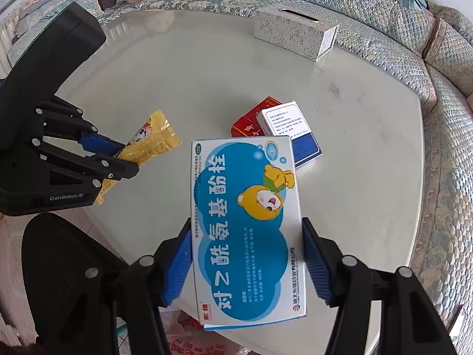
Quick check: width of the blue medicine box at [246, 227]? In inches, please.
2.3 inches.
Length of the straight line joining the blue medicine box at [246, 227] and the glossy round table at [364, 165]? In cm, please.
26.2 centimetres.
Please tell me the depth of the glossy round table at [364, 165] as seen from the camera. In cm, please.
28.6 centimetres.
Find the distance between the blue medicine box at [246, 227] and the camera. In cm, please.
10.3 centimetres.
